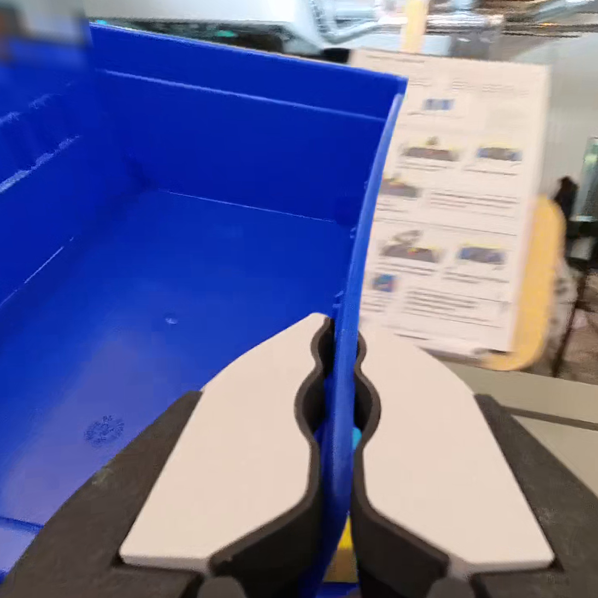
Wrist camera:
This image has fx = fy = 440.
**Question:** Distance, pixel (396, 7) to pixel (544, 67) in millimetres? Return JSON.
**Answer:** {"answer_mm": 5193}

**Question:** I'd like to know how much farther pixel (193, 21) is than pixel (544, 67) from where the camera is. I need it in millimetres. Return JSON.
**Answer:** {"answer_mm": 4873}

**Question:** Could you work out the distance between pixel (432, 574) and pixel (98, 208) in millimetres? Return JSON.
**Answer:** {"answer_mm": 322}

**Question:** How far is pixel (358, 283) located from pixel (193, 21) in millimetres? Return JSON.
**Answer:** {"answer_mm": 6271}

